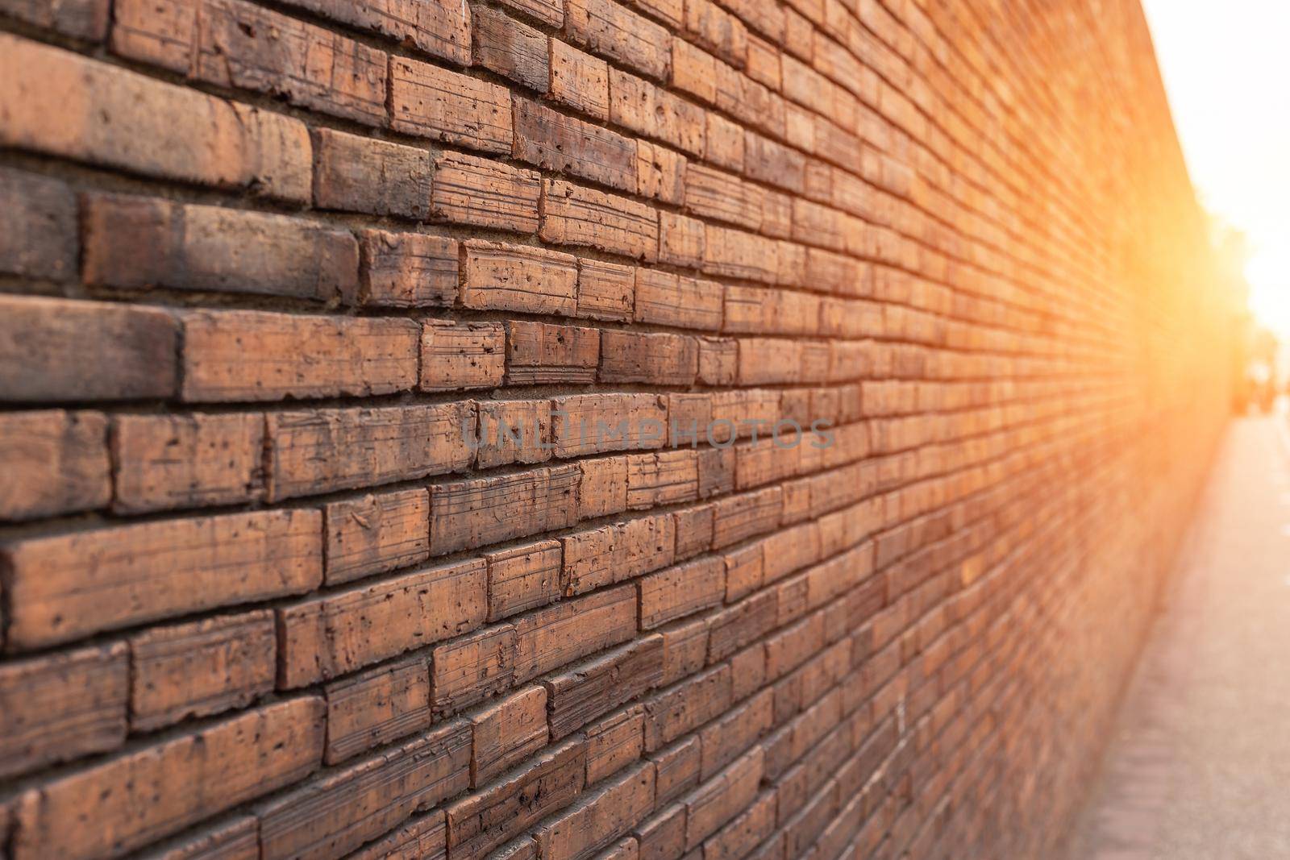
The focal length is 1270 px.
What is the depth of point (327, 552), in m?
0.932
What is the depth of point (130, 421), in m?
0.809
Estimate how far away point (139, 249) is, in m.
0.812
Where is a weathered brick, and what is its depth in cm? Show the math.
Location: (213, 249)
Edges: (87, 236), (358, 264)
Apparent span = √((358 - 87)² + (264 - 236)²) = 272 px
Actual span ≈ 18.2 cm
Depth = focal length × actual span / apparent span = 1270 × 18.2 / 272 = 85.0 cm
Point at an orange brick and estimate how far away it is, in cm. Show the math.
Location: (293, 355)
Edges: (185, 355), (414, 355)
Apparent span = 414 - 185 = 229 px
Actual span ≈ 16.3 cm
Depth = focal length × actual span / apparent span = 1270 × 16.3 / 229 = 90.4 cm
